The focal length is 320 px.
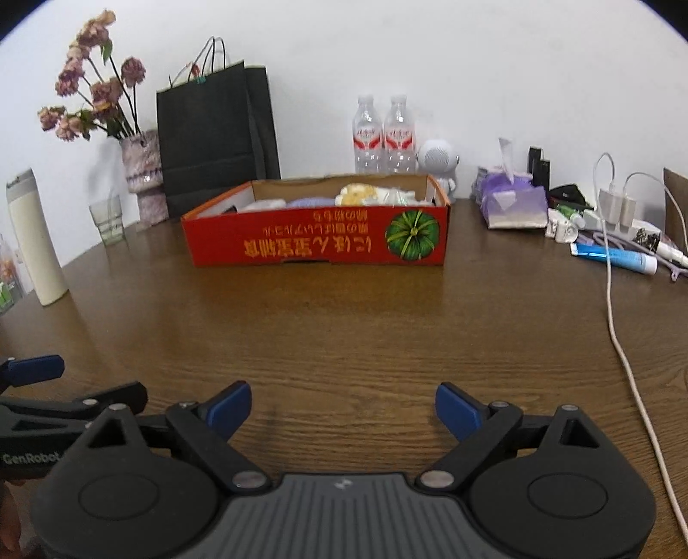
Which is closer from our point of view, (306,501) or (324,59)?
(306,501)

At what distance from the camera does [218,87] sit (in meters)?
0.49

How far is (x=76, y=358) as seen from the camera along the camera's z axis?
244mm

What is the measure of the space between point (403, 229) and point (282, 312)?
0.510ft

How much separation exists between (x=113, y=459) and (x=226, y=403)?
0.191 ft

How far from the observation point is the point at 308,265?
370 millimetres

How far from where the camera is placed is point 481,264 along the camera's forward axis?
1.147 ft

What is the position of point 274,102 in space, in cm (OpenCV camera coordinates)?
(-15.8, -46.2, 59.2)

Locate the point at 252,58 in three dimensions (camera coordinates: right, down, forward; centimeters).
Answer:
(-21.0, -56.8, 53.5)

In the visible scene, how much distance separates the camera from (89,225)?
2.779 ft

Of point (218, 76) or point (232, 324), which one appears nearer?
point (232, 324)

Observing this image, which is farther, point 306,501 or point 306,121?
point 306,121

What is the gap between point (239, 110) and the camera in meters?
0.51

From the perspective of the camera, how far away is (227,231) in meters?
0.36

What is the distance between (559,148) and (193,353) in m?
0.78

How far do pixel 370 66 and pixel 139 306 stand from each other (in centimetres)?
61.5

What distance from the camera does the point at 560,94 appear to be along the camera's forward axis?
1.512 feet

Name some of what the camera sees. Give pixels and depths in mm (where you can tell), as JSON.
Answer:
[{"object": "drinking glass", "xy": [107, 221]}, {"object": "black paper bag", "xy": [215, 137], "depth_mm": 545}, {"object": "purple tissue pack", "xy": [511, 204], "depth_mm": 416}, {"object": "counter", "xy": [344, 344], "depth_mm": 245}, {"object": "pale yellow packet", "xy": [359, 193], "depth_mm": 447}, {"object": "cream flask", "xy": [32, 241]}]
